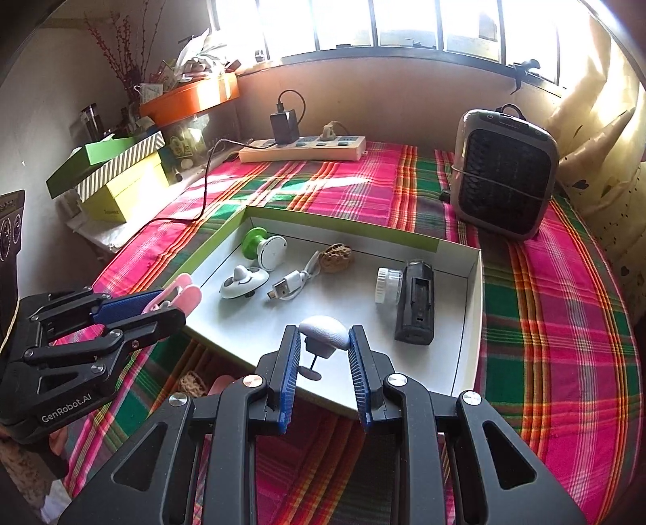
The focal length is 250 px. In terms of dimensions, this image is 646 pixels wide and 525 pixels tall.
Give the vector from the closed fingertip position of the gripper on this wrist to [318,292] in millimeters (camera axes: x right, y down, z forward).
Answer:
(-4, -19, 79)

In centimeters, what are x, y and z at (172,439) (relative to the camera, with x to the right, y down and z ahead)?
(-4.1, 4.6, 4.7)

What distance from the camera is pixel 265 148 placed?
0.443m

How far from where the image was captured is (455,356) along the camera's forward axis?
15.1cm

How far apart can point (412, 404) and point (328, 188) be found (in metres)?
0.307

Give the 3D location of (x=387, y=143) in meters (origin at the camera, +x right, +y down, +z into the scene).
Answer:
(0.138, -0.265, 0.456)

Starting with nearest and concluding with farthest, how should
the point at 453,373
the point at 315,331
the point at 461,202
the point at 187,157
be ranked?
1. the point at 315,331
2. the point at 453,373
3. the point at 461,202
4. the point at 187,157

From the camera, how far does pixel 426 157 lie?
0.396 m

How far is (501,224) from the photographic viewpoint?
0.214 m

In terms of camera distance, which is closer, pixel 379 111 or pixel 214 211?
pixel 214 211

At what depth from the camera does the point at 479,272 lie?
160mm

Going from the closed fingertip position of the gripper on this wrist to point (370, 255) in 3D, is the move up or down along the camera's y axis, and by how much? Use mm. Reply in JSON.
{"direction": "up", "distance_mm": 51}

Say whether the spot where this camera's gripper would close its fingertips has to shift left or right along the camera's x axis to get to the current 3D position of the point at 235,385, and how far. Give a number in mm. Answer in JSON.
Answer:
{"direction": "left", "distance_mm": 31}

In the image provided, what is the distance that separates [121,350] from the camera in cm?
9.0

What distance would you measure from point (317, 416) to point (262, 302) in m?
0.106

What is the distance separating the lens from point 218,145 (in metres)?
0.552

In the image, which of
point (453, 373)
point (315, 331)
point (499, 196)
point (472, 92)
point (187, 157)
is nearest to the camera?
point (315, 331)

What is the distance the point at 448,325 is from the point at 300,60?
24.33 inches

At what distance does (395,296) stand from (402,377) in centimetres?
10.5

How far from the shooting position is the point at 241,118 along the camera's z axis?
585 mm

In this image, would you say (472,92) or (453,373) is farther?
(472,92)

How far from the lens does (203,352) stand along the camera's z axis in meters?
0.182

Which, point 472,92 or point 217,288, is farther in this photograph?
point 472,92

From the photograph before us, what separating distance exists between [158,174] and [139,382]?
0.464 m

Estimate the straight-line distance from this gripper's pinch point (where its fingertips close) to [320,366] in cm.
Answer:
4.6

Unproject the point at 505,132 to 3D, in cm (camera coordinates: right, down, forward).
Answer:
(17.3, -13.1, 15.8)

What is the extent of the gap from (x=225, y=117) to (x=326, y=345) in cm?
65.9
